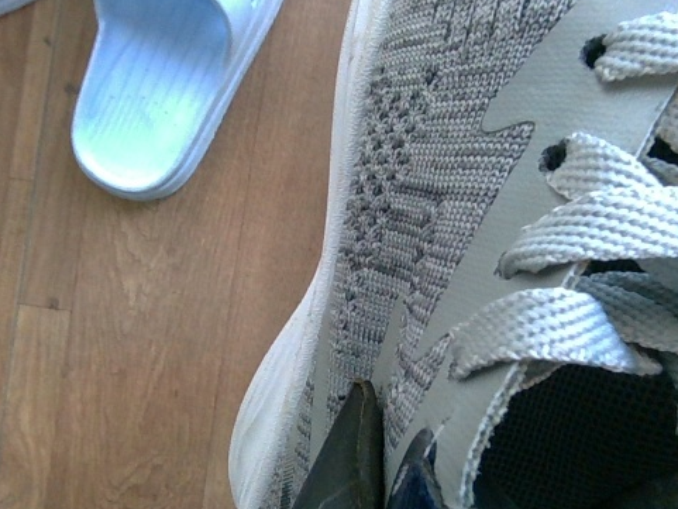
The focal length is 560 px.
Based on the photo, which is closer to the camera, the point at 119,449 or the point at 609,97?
the point at 609,97

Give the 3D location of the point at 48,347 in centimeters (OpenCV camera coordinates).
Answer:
(-19.6, 6.3, 37.1)

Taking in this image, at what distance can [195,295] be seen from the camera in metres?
0.38

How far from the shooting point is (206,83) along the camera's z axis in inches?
14.19

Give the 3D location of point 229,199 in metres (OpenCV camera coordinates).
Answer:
(-0.074, -0.037, 0.378)

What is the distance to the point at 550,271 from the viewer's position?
66 mm

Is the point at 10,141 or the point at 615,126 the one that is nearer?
the point at 615,126

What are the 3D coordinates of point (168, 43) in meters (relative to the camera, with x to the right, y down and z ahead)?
(-0.106, -0.132, 0.353)

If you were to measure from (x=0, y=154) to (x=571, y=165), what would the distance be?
0.40m

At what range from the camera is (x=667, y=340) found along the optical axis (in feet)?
0.21

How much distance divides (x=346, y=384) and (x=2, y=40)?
391mm

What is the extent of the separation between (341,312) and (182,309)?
0.29 m

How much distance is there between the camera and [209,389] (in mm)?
375

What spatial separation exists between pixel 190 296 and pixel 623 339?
0.34 m

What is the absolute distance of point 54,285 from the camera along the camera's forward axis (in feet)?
1.22

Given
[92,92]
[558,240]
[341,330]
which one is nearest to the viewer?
[558,240]

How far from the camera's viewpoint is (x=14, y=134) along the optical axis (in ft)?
1.22

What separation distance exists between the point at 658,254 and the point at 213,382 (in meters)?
0.35

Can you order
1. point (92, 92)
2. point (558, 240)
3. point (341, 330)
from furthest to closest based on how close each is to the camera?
point (92, 92), point (341, 330), point (558, 240)

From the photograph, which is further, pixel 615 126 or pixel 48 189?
pixel 48 189

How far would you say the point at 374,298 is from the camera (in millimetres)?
101

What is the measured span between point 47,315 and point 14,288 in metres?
0.03

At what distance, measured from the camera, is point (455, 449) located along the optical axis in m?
0.06
